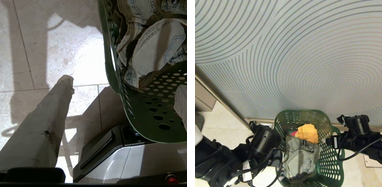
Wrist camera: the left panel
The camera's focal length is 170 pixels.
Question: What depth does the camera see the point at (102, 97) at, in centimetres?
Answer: About 57.6 centimetres.

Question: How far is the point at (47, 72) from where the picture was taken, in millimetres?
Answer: 549 millimetres from the camera.

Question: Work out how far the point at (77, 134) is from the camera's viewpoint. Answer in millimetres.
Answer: Somewhere near 633 millimetres.

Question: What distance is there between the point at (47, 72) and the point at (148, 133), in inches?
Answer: Somewhere around 15.5 inches.

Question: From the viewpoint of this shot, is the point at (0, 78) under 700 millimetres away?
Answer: Yes.

